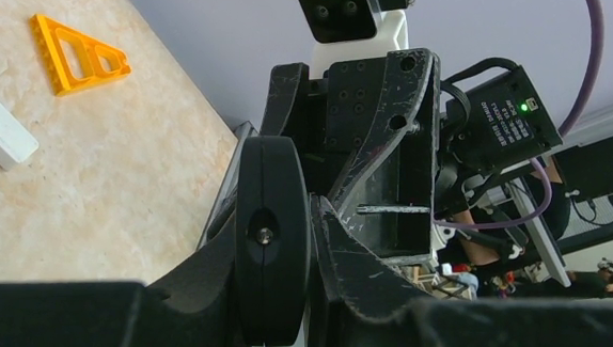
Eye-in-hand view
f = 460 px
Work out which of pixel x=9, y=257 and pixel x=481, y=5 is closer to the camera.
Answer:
Pixel x=9, y=257
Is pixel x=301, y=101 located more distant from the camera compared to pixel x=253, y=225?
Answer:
Yes
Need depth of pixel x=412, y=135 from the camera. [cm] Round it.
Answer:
About 23 cm
